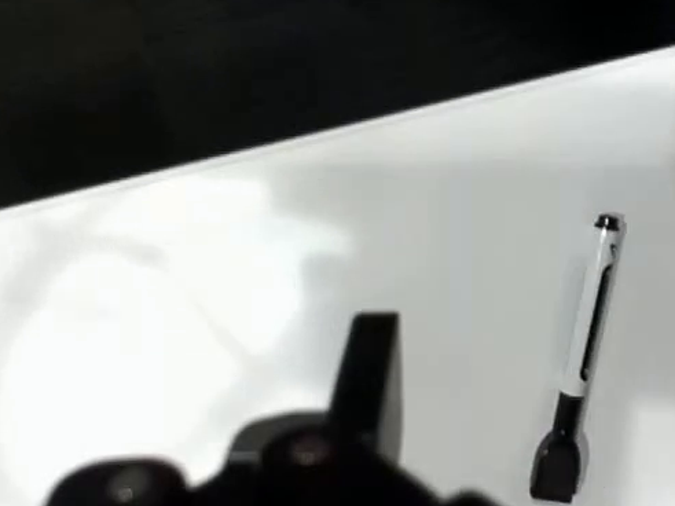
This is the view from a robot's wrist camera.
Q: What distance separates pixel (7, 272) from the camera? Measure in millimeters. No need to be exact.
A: 412 mm
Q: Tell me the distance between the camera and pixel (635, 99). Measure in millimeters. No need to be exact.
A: 389 mm
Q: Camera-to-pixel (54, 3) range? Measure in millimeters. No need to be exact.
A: 1073 mm
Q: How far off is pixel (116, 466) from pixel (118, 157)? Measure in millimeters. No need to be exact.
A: 1007 mm
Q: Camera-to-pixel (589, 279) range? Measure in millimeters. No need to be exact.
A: 387 mm
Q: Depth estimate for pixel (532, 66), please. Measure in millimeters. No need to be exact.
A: 1061 mm
